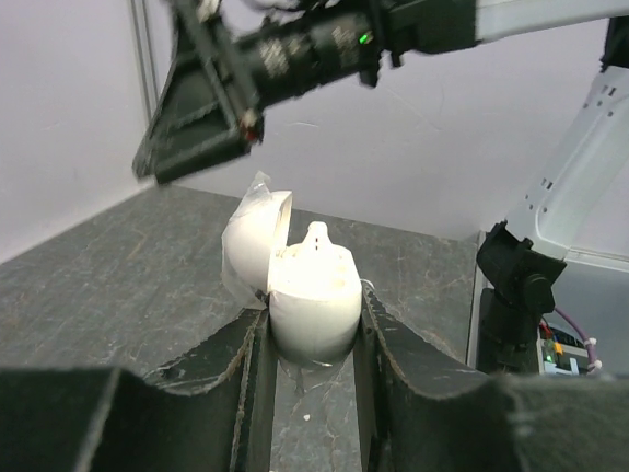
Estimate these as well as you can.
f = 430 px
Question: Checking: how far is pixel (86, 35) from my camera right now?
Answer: Looks like 0.777m.

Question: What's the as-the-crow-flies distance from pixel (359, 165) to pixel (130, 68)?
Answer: Best guess: 0.513m.

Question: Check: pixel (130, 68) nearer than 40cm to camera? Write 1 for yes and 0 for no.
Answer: 0

